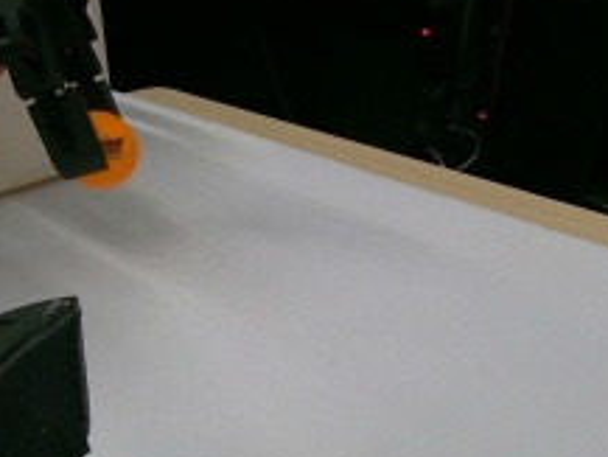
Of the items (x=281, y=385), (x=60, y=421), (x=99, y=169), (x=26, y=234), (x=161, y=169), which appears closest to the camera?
(x=60, y=421)

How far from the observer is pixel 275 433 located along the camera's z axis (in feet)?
0.803

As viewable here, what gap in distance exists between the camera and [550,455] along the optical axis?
23.4 cm

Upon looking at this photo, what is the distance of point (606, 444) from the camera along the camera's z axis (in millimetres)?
239

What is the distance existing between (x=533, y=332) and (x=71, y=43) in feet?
0.931

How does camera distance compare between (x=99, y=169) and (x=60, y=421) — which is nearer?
(x=60, y=421)

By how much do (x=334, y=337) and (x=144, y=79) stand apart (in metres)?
1.437

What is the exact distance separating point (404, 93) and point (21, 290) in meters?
1.394

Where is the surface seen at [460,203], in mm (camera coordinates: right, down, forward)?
(114, -18, 441)

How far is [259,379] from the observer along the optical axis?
273 millimetres

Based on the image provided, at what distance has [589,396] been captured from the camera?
10.39 inches

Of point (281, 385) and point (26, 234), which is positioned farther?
point (26, 234)

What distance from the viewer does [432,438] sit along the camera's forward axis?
0.242 meters

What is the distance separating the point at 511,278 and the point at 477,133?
1.563 metres

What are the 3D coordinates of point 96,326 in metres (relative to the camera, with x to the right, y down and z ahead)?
(-0.105, 0.050, 0.308)

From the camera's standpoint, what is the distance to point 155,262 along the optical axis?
0.366 m

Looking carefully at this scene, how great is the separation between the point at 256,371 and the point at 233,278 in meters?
0.082

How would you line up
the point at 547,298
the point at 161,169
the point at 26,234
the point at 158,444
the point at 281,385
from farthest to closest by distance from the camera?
1. the point at 161,169
2. the point at 26,234
3. the point at 547,298
4. the point at 281,385
5. the point at 158,444

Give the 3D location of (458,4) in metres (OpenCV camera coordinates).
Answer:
(0.409, -0.591, 1.642)

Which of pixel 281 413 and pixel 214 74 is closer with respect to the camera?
pixel 281 413

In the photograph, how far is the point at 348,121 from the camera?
171.9cm

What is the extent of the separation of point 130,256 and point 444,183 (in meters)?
0.273

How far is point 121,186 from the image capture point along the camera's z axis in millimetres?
463
